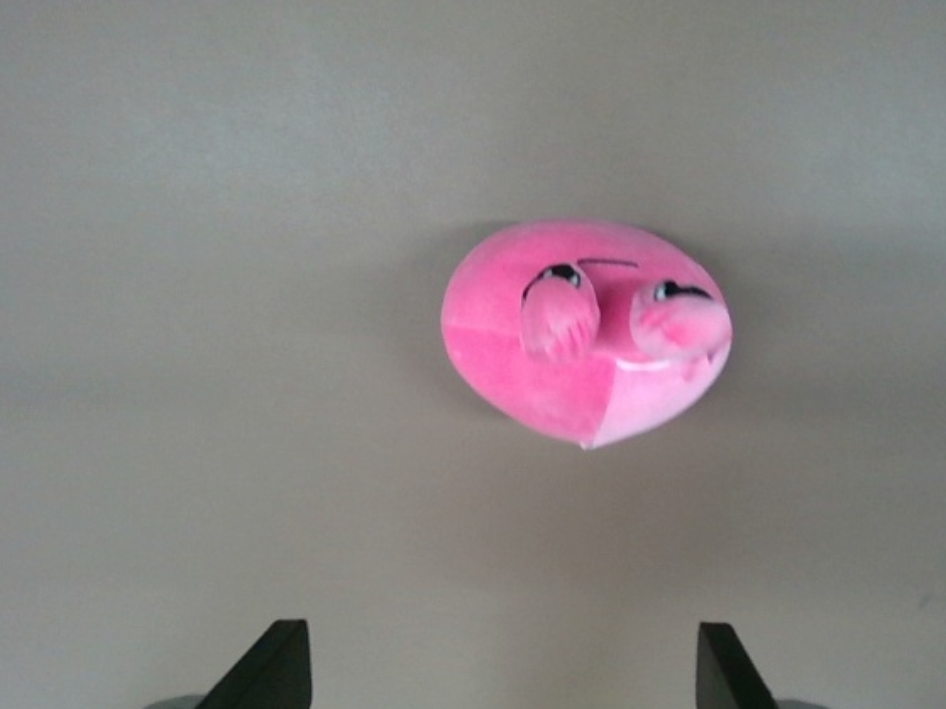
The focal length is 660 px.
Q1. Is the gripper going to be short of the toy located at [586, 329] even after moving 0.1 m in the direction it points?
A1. yes

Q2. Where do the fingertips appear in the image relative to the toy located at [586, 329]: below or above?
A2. below

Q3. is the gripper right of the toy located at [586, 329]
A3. no

